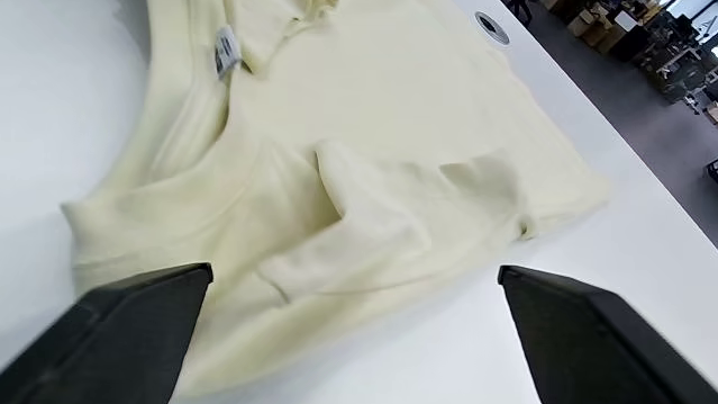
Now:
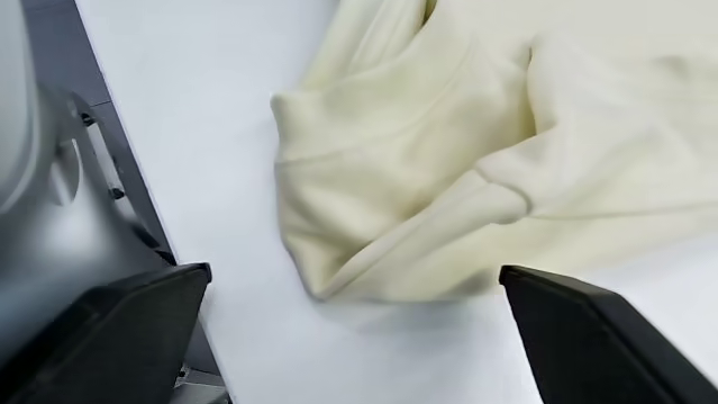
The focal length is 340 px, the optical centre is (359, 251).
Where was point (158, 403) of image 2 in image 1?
on the gripper
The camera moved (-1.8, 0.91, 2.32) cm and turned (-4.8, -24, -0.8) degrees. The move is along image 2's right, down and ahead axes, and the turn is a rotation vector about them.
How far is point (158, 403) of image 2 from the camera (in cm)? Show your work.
In image 1: it moves with the camera, so can't triangulate
Depth by eye ≈ 7.6 cm
